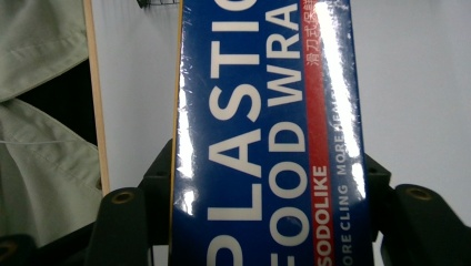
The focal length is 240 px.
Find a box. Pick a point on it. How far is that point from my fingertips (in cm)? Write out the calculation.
Where the fingertips would meet: pixel (254, 146), depth ≈ 11.2 cm
Box: pixel (270, 198), depth ≈ 5.9 cm
Forward = object depth - fingertip depth = 5.9 - 11.2 = -5.3 cm
Right of the fingertips ≈ 0.0 cm
Down from the fingertips ≈ 1.0 cm
Total distance = sqrt(forward^2 + right^2 + down^2) = sqrt((-5.3)^2 + 0.0^2 + 1.0^2) = 5.4 cm
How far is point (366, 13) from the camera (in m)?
0.281
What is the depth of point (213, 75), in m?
0.065
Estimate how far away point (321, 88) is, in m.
0.064
